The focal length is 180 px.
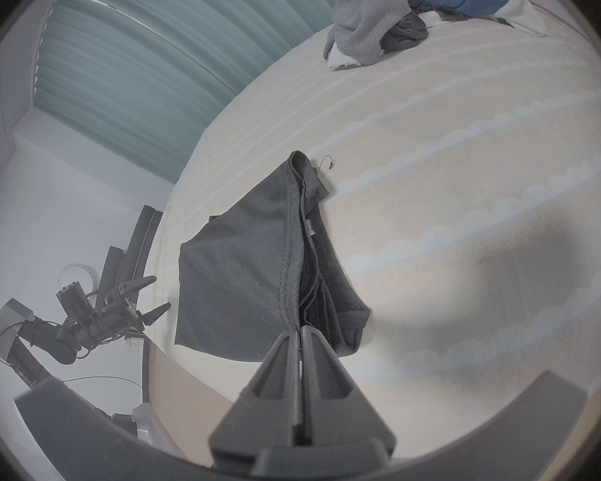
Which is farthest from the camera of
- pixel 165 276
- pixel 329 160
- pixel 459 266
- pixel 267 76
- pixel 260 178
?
pixel 267 76

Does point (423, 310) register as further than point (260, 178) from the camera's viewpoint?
No

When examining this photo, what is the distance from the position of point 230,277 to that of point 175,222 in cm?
53.1

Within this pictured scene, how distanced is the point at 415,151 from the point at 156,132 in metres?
2.299

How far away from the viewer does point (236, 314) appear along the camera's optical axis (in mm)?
177

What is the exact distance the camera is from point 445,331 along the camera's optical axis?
8.2 centimetres

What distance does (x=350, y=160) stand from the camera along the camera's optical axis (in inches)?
6.83

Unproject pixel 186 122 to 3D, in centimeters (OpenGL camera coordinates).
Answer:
(-110.4, 114.3, -134.3)

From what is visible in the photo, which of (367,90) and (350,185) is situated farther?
(367,90)

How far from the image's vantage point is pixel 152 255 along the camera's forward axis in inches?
26.89

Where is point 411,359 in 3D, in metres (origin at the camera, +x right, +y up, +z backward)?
(0.069, -0.073, -0.088)

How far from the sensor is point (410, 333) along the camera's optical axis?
9.5 centimetres

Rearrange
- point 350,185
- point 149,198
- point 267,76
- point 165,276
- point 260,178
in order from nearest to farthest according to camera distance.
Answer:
1. point 350,185
2. point 260,178
3. point 165,276
4. point 267,76
5. point 149,198

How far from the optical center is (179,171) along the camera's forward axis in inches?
76.46

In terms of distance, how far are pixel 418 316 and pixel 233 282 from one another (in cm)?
17.9

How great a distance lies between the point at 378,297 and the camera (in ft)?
0.381

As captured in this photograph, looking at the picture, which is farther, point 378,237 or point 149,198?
point 149,198

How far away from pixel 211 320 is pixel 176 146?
2187 mm

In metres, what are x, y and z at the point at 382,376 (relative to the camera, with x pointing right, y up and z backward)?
(0.054, -0.088, -0.093)

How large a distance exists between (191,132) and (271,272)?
2.017 metres

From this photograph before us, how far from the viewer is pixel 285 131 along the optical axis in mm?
283

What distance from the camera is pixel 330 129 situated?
0.210m

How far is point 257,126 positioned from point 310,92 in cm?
15.8
